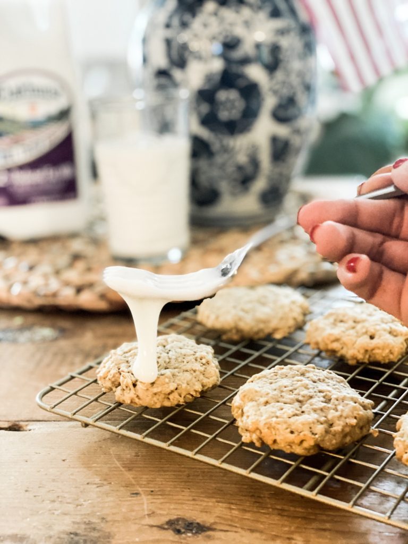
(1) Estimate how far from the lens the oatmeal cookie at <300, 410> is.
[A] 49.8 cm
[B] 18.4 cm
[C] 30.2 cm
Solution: [A]
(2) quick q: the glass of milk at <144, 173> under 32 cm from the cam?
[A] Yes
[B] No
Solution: [B]
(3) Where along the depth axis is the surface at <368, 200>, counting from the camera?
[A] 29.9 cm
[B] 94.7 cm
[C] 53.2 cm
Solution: [C]
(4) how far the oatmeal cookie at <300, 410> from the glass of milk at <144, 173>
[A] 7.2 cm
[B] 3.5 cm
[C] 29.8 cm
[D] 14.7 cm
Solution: [C]
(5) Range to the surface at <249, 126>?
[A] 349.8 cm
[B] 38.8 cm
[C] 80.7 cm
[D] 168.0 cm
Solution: [C]
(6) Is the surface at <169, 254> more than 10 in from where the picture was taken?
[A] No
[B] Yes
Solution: [B]
